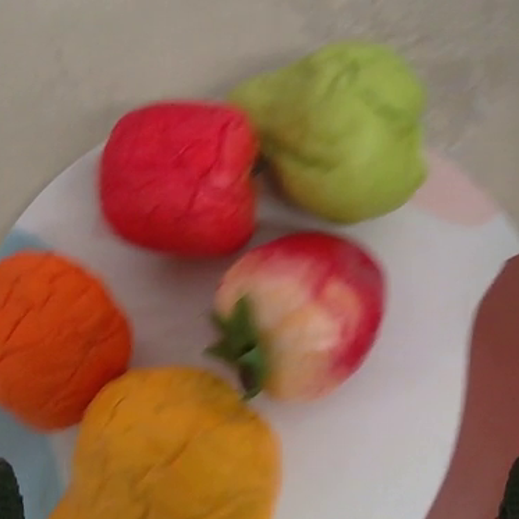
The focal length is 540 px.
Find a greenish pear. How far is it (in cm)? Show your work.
Pixel: (336, 116)
Edges: (309, 56), (386, 212)
Size in pixels = √((386 − 309)² + (212 − 56)²) = 174 px
Actual size ≈ 6.4 cm
Distance = focal length × actual size / size in pixels = 540 × 6.4 / 174 = 19.9 cm
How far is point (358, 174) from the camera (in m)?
0.191
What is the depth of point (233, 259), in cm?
23.5
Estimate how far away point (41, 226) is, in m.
0.234
